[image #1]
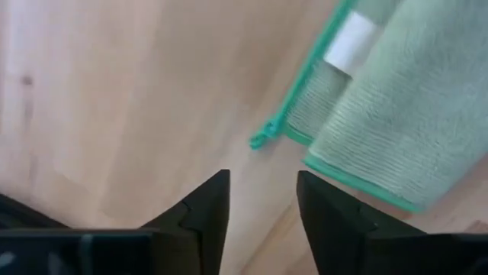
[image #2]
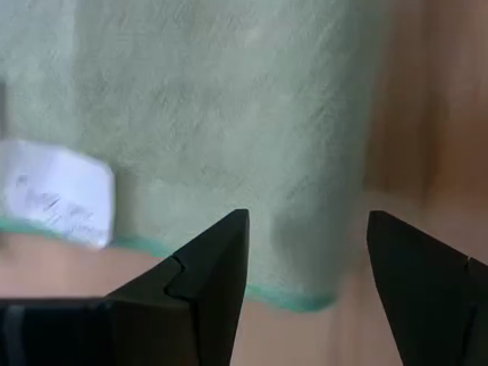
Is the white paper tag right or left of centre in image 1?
right
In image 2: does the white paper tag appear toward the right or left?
left
